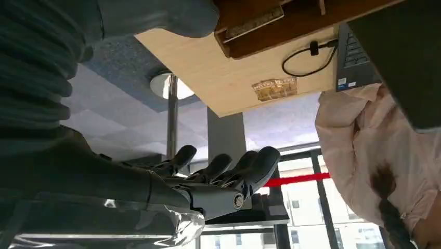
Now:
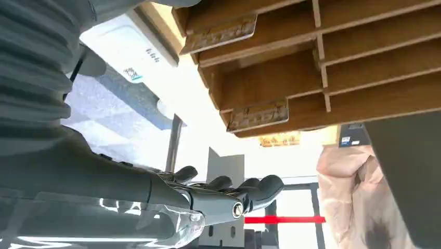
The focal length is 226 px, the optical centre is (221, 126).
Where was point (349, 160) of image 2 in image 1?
[347, 108]
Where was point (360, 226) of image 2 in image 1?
[364, 170]
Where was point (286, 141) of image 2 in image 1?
[283, 92]
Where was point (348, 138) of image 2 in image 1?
[344, 79]
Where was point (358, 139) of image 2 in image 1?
[354, 80]
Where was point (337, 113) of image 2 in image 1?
[333, 13]
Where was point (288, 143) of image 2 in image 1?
[286, 94]
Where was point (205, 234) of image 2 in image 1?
hidden
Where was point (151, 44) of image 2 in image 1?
out of view
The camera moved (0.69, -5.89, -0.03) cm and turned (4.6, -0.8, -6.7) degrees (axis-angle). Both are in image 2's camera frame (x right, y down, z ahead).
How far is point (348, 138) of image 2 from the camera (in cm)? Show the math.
Match in image 1: (344, 79)
Lens distortion: small
Without the rotation = (344, 79) rotated by (-4.6, 0.8, 6.7) degrees = (350, 112)
Disparity in y = 112 − 138 = -26 px
Pixels from centre = 112 − 126 = -14 px
Depth = (focal length × move down − pixels from centre × move ahead) ÷ disparity = (226 × (-5.89) − (-14) × (-0.03)) ÷ (-26) = (-1331.14 − 0.42) ÷ (-26) = -1331.56 ÷ (-26) = 51.2 cm
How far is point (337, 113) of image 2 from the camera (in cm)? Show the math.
Match in image 1: (333, 13)
Lens distortion: small
Without the rotation = (333, 13) rotated by (-4.6, 0.8, 6.7) degrees = (344, 48)
Disparity in y = 48 − 113 = -65 px
Pixels from centre = 48 − 126 = -78 px
Depth = (focal length × move down − pixels from centre × move ahead) ÷ disparity = (226 × (-5.89) − (-78) × (-0.03)) ÷ (-65) = (-1331.14 − 2.34) ÷ (-65) = -1333.48 ÷ (-65) = 20.5 cm
